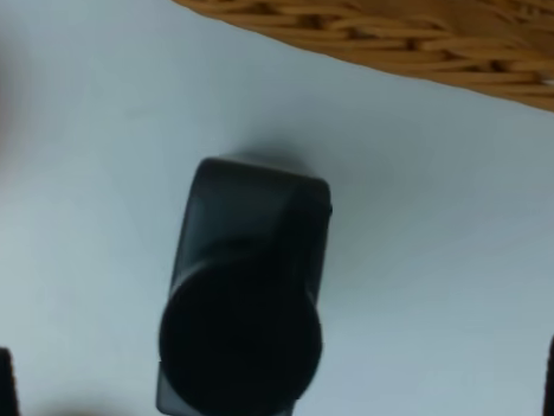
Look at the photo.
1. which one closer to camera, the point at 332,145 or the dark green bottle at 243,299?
The dark green bottle at 243,299.
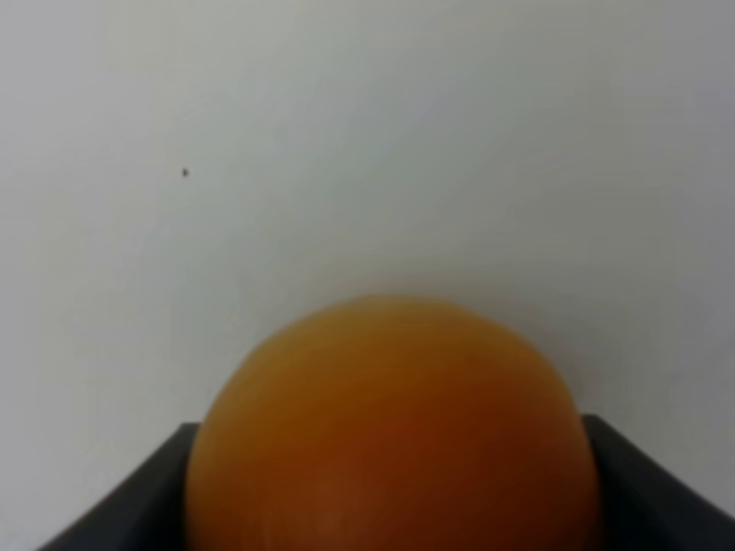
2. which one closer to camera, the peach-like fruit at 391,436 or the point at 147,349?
The peach-like fruit at 391,436.
